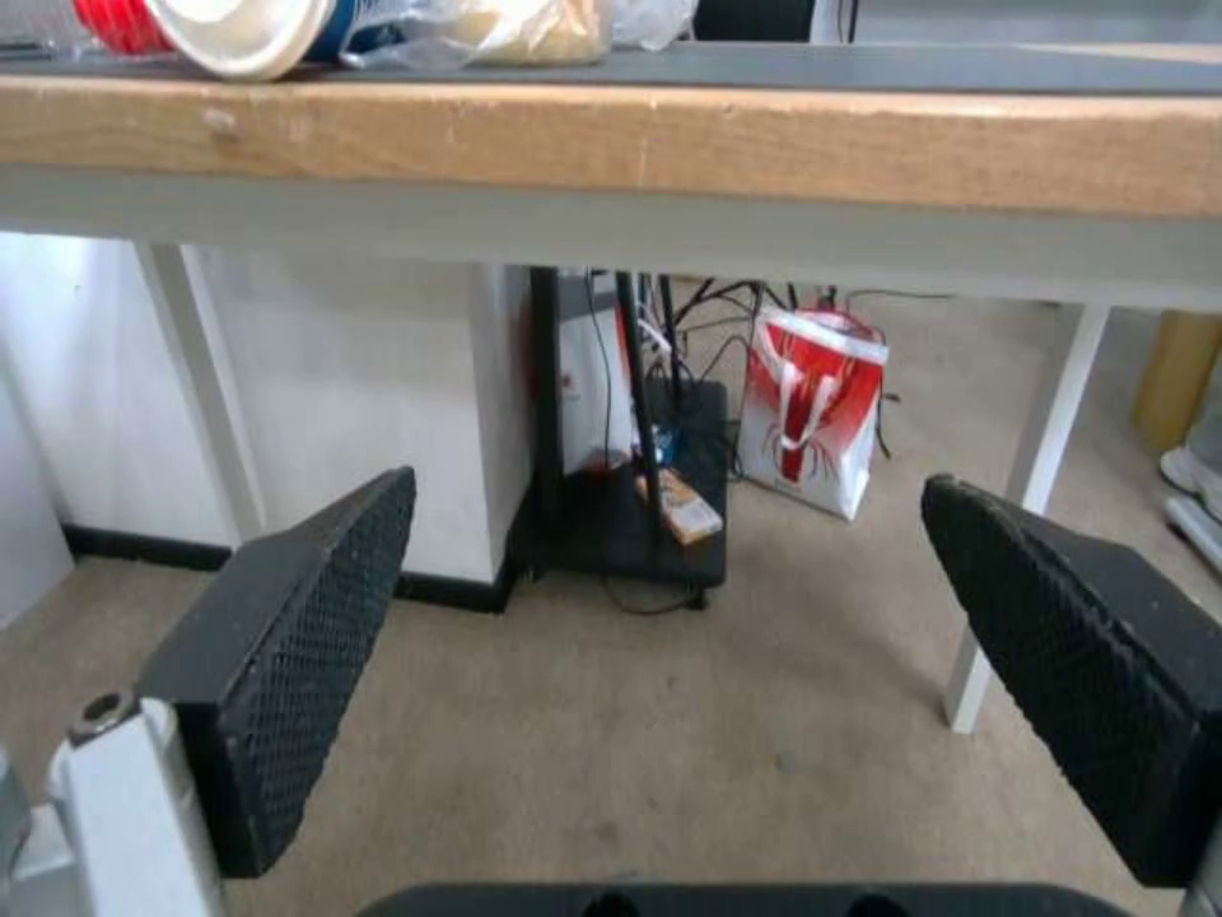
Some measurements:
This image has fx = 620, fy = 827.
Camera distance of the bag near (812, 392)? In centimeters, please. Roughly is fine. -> The depth is 131 cm.
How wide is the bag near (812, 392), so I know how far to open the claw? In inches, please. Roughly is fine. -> Something like 11 in.
